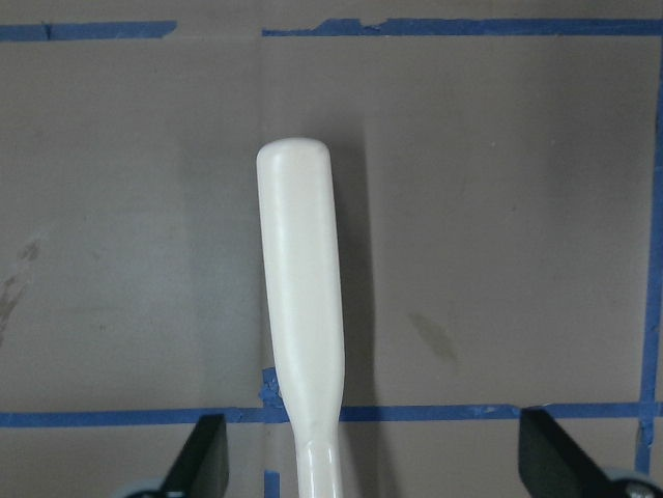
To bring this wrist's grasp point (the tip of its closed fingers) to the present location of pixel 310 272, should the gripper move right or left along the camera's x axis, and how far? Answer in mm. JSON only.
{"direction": "left", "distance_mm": 24}

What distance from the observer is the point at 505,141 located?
0.300 meters

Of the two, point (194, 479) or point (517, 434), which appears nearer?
point (194, 479)

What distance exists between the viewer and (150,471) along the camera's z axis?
31.7 cm

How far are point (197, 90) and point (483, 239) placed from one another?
20.1cm

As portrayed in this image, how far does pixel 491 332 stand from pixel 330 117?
170 millimetres

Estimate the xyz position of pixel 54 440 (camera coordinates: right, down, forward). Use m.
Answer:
(-0.184, 0.126, 0.315)

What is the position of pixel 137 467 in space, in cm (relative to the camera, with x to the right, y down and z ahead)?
(-12.9, 14.4, 31.7)

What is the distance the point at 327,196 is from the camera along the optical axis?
26.2 centimetres

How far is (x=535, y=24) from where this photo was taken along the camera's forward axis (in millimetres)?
294

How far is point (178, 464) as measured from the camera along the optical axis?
11.7cm

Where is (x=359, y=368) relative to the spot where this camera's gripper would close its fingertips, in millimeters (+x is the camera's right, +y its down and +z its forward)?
(5, 20, 152)

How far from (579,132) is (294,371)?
0.226 m

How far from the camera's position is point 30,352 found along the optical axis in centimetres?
31.1

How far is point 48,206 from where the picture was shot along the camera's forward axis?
0.304 meters

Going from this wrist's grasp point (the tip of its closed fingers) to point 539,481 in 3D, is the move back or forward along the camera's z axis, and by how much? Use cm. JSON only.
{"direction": "back", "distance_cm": 2.9}

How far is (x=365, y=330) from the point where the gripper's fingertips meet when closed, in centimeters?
15.0

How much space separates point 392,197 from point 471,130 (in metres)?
0.064

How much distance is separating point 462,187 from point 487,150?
0.027m

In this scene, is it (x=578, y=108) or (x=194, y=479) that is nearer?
(x=194, y=479)

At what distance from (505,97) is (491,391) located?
0.614ft

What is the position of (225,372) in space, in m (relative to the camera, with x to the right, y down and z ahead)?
(-0.070, 0.080, 0.312)

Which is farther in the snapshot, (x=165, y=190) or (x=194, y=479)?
(x=165, y=190)

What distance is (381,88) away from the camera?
0.298 meters

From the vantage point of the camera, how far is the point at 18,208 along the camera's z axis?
304 mm
